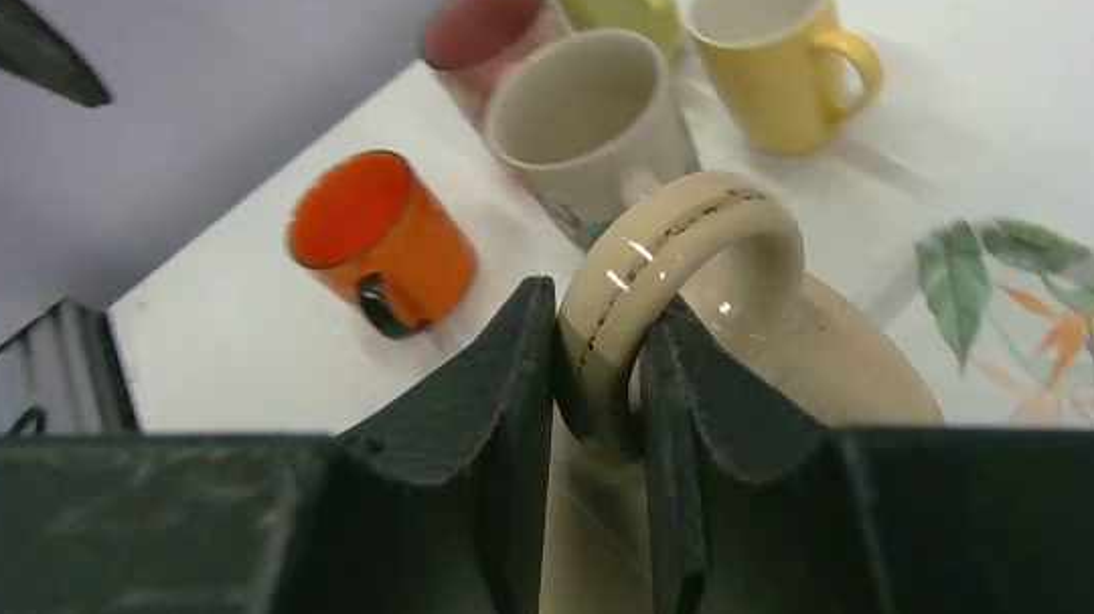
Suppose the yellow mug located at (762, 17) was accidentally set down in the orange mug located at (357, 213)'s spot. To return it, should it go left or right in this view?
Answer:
right
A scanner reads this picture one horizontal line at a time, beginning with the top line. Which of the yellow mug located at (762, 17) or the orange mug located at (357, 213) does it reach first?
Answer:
the yellow mug
